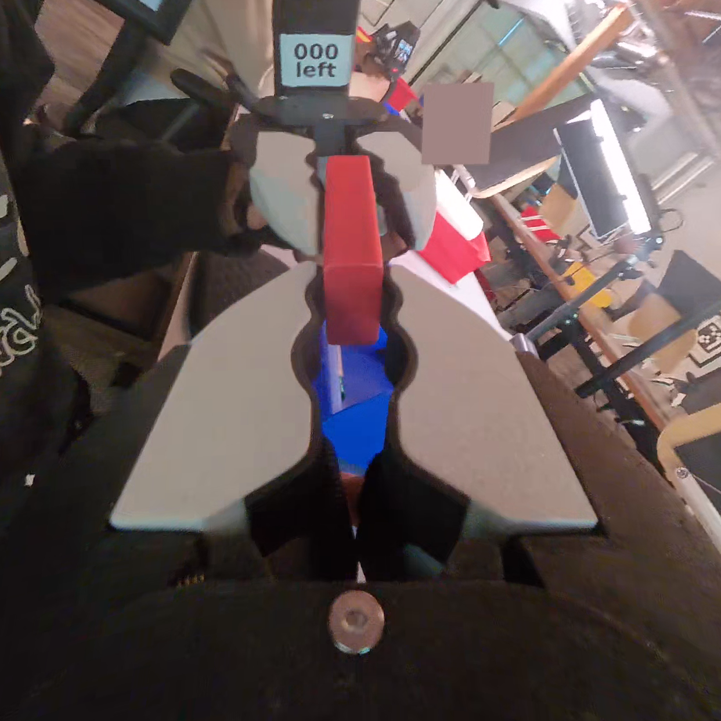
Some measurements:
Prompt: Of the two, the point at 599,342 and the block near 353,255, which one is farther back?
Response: I'd go with the point at 599,342.

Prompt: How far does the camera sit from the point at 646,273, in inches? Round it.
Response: Looks like 186 in.

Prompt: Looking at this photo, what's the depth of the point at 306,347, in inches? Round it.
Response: Somewhere near 4 in.

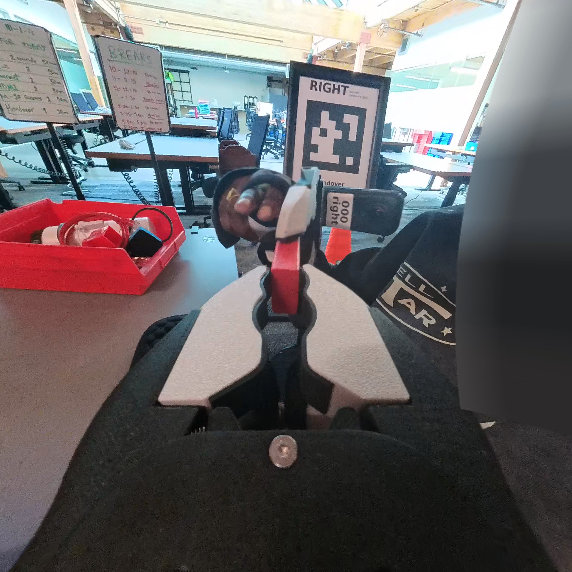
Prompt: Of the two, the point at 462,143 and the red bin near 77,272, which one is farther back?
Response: I'd go with the point at 462,143.

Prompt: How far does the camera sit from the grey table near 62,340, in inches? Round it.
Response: Looks like 14 in.

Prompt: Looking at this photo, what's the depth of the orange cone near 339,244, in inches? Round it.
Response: Somewhere near 62 in.

